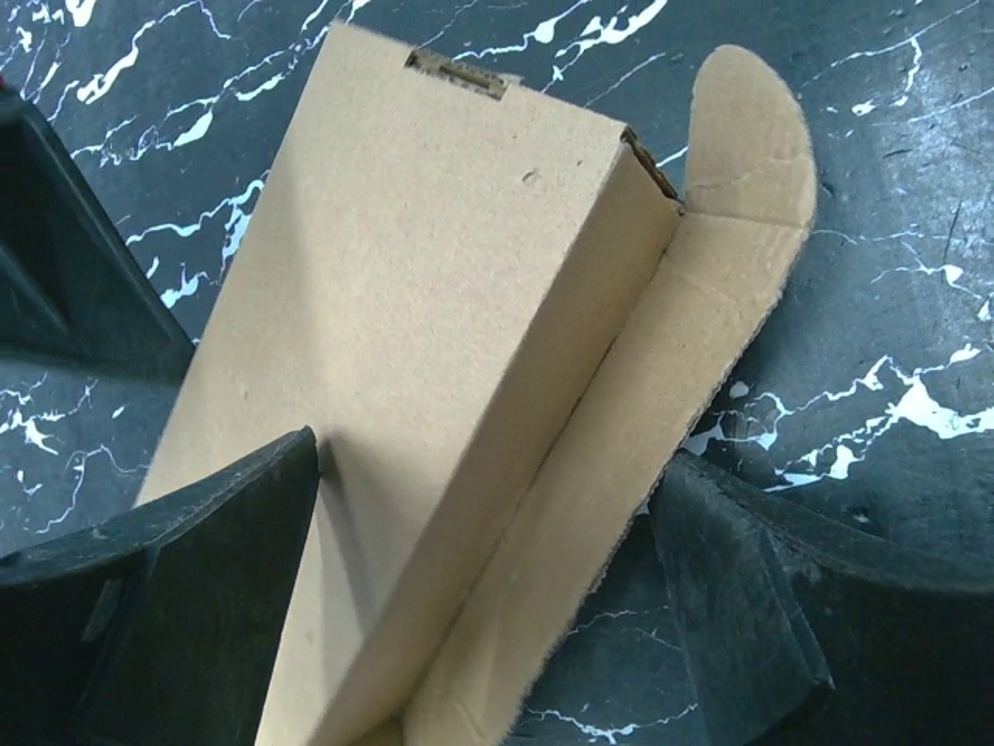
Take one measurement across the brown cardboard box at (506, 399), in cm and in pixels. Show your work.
Physical size ≈ 12.5 cm
Edges: (225, 282), (662, 464)
Apparent size = √((662 - 225)² + (464 - 282)²) = 473 px
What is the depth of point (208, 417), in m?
0.17
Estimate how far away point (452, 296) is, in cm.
12.9
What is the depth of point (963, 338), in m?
0.13
